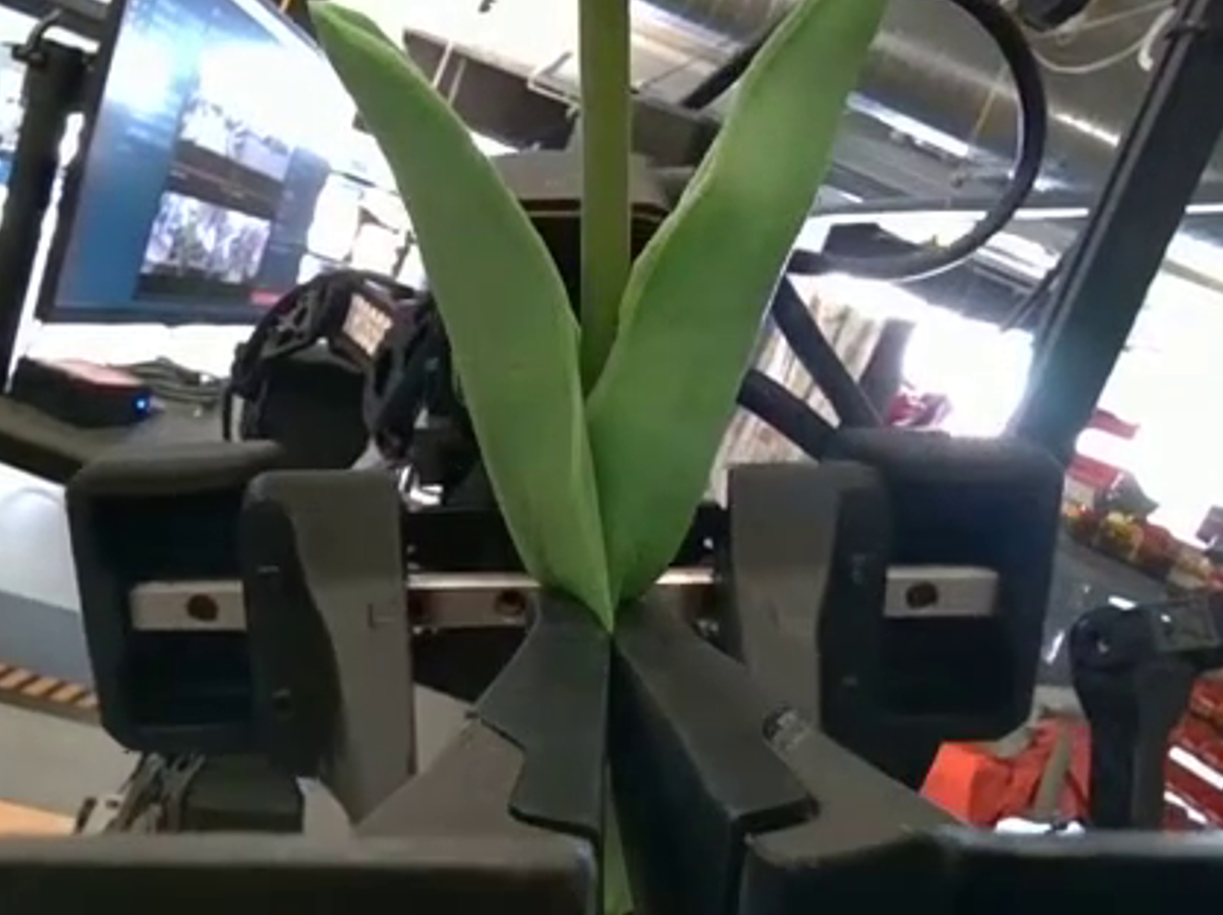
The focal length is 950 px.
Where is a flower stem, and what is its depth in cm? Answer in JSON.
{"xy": [605, 241], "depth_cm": 10.5}
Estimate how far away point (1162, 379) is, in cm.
441.3
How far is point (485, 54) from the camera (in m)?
4.95
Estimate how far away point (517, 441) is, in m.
0.10
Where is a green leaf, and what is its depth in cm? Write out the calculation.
Pixel: (711, 265)
Edge pixels: (658, 237), (776, 281)
Apparent size = √((776 − 658)² + (281 − 237)²) = 126 px
True size ≈ 1.3 cm
Depth = focal length × true size / apparent size = 950 × 1.3 / 126 = 9.8 cm
